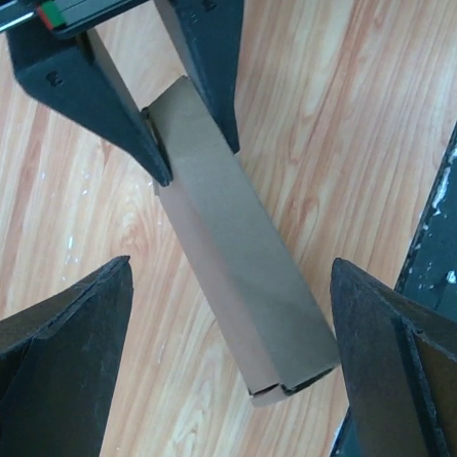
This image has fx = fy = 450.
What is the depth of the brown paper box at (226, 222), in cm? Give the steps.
Real size ≈ 12.9 cm
Edge pixels: (166, 91), (301, 387)
Size in pixels = √((301 − 166)² + (387 − 91)²) = 325 px
Distance from the camera = focal length × real size ÷ size in pixels = 450 × 12.9 ÷ 325 = 17.9 cm
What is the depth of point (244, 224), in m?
0.172
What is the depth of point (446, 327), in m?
0.092
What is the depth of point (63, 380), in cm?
8.9
